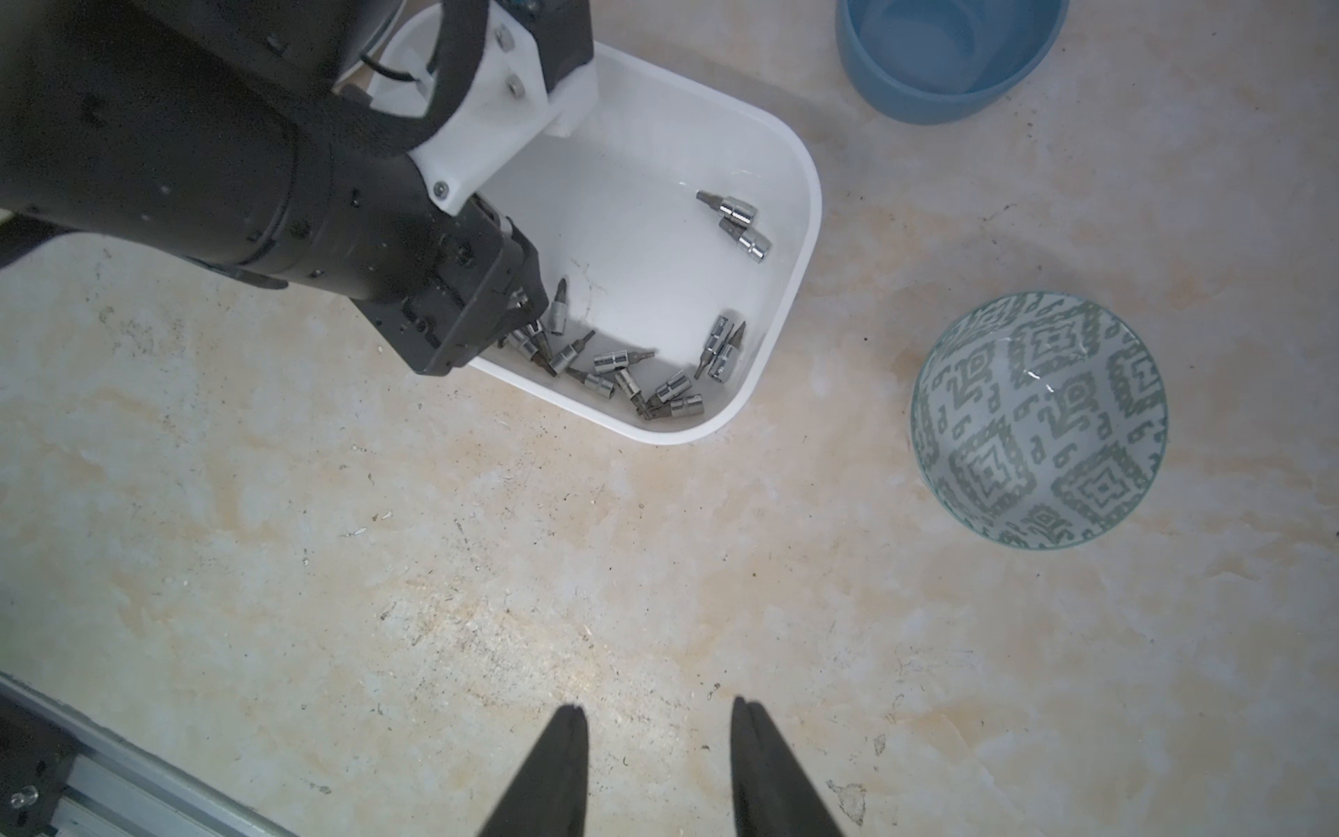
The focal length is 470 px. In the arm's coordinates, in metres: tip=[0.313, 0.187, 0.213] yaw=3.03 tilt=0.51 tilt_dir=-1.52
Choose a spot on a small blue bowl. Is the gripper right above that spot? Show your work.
Small blue bowl: pixel (932, 56)
Spot straight below the gripper: (691, 542)
Offset right in the picture ≈ 0.145 m
Offset up in the picture ≈ 0.278 m
Picture right, in the arm's axes = (cos(yaw), sin(yaw)) = (cos(3.03), sin(3.03)) = (-0.994, 0.111)
Picture up, in the arm's axes = (-sin(yaw), cos(yaw)) = (-0.111, -0.994)
Move = offset right × picture right + offset up × picture up = 0.145 × (-0.994, 0.111) + 0.278 × (-0.111, -0.994) = (-0.175, -0.260) m
Target = tip + move = (0.313, 0.187) + (-0.175, -0.260) = (0.138, -0.073) m
Length of the move = √((-0.175)² + (-0.260)²) = 0.313 m
Lined up (within 0.02 m)? 0.313 ≥ 0.02, so no
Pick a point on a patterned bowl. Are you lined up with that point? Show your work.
Patterned bowl: pixel (1039, 399)
Spot straight below the gripper: (691, 542)
Offset right in the picture ≈ 0.198 m
Offset up in the picture ≈ 0.083 m
Picture right, in the arm's axes = (cos(yaw), sin(yaw)) = (cos(3.03), sin(3.03)) = (-0.994, 0.111)
Picture up, in the arm's axes = (-sin(yaw), cos(yaw)) = (-0.111, -0.994)
Move = offset right × picture right + offset up × picture up = 0.198 × (-0.994, 0.111) + 0.083 × (-0.111, -0.994) = (-0.206, -0.061) m
Target = tip + move = (0.313, 0.187) + (-0.206, -0.061) = (0.107, 0.126) m
Length of the move = √((-0.206)² + (-0.061)²) = 0.215 m
Lined up (within 0.02 m)? 0.215 ≥ 0.02, so no
